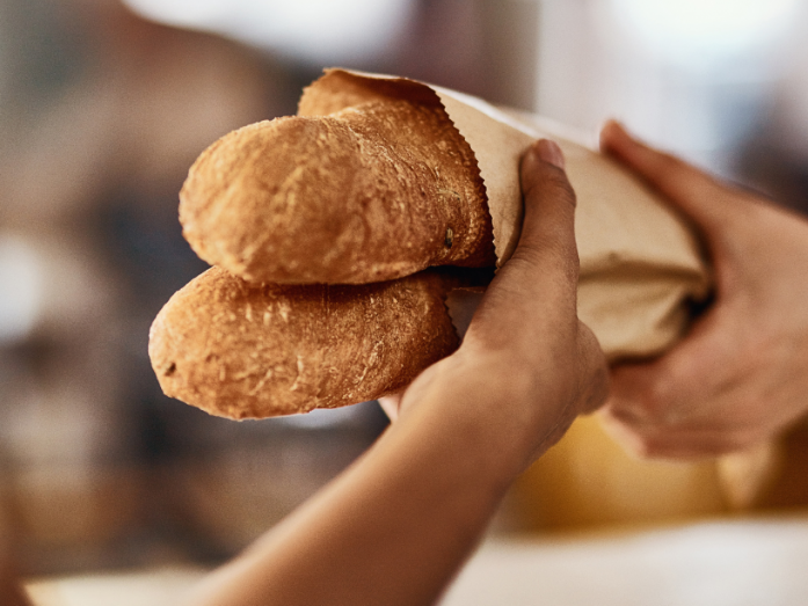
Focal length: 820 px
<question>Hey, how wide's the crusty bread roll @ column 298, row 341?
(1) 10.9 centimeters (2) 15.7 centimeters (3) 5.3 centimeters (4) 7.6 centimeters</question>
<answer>(3) 5.3 centimeters</answer>
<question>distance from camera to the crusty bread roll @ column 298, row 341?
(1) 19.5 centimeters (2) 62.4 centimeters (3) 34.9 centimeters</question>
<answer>(3) 34.9 centimeters</answer>
